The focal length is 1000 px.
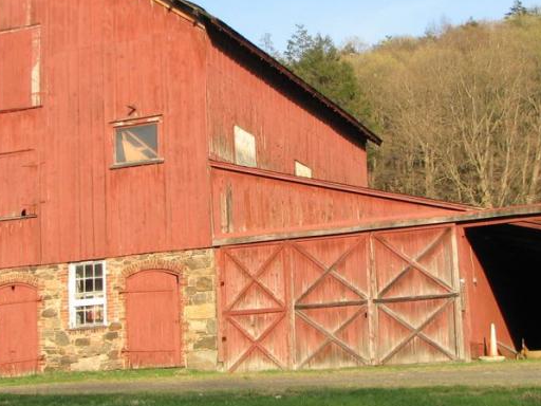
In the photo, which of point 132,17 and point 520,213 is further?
point 132,17

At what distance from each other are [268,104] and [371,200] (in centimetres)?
539

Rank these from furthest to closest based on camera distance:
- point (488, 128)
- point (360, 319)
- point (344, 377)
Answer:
point (488, 128) → point (360, 319) → point (344, 377)

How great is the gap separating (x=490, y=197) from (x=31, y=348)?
3266 centimetres

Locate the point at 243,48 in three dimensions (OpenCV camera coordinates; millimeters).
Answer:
(-695, -3995, 25832)

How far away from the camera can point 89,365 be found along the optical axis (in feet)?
78.6

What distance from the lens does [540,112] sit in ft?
176

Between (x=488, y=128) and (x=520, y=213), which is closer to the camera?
(x=520, y=213)

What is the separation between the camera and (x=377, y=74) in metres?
59.8

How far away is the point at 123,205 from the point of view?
24.2 meters

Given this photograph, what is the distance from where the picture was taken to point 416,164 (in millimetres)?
55200

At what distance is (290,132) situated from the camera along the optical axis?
94.3 feet

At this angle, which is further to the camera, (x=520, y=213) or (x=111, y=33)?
(x=111, y=33)

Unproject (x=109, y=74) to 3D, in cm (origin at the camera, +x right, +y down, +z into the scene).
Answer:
(-398, -317, 2475)

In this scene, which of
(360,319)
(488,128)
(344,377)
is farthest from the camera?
(488,128)

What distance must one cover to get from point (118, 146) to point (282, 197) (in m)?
4.20

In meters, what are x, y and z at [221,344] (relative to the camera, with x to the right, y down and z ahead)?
(-1.12, 3.22, 23.10)

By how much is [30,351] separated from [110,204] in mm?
4084

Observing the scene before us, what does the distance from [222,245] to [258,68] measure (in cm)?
580

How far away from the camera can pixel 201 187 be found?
23.5m

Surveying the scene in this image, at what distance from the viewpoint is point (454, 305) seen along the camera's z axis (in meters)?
21.1

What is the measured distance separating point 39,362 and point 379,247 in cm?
884

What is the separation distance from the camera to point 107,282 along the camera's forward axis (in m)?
24.2
